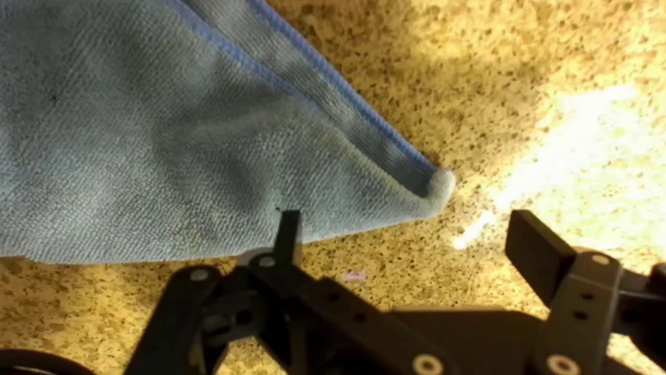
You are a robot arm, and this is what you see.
Prompt: Depth reading at the point at <650, 246>?
Response: 234 mm.

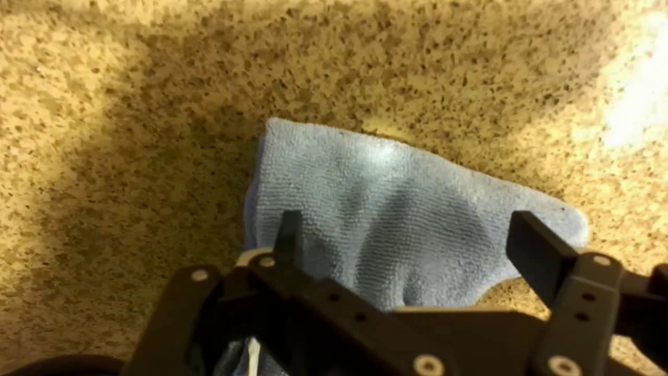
Prompt: Depth reading at the point at <294, 108>?
Response: 196 mm.

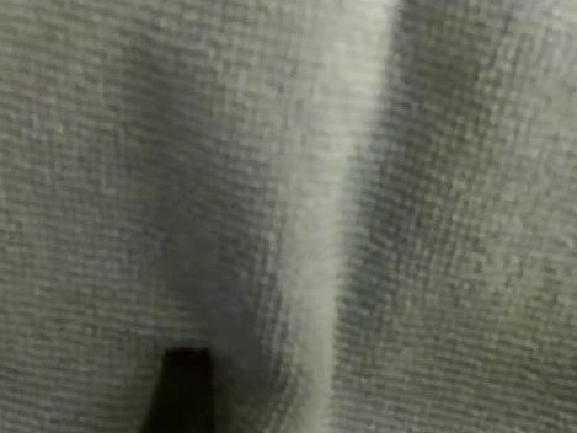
Prompt: Depth reading at the point at <267, 378>?
Response: 143 mm.

